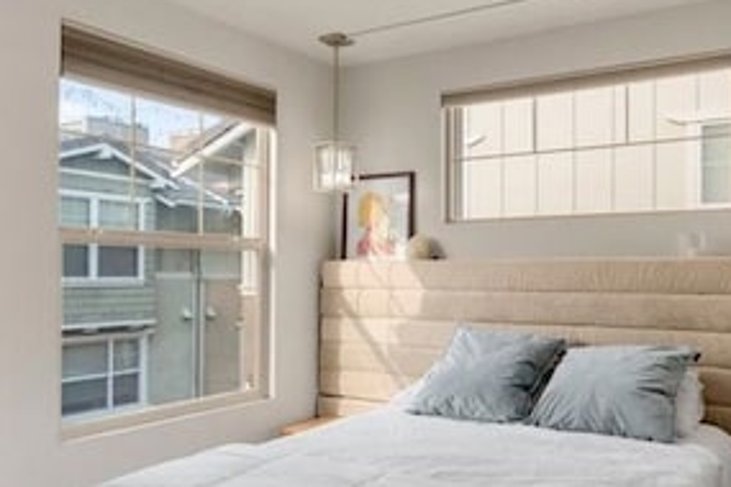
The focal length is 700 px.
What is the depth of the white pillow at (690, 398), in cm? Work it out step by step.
Edges: (689, 368), (691, 434)
Actual size ≈ 26.5 cm
Apparent size = √((691 − 689)² + (434 − 368)²) = 66 px
Distance from the camera = focal length × actual size ÷ apparent size = 700 × 26.5 ÷ 66 = 281.1 cm
